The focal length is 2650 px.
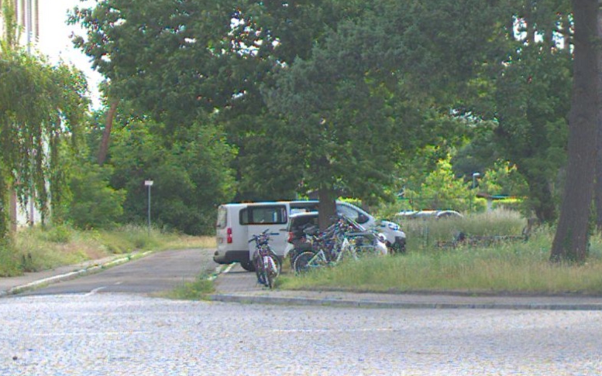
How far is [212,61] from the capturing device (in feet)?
206

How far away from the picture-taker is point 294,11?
198 ft

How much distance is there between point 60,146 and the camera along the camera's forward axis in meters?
74.7

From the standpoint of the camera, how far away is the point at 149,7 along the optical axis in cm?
6303

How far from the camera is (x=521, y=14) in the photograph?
152 feet

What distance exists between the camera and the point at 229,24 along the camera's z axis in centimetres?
6134

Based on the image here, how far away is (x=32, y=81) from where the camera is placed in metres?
73.2

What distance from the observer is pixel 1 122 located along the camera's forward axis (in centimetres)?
7589
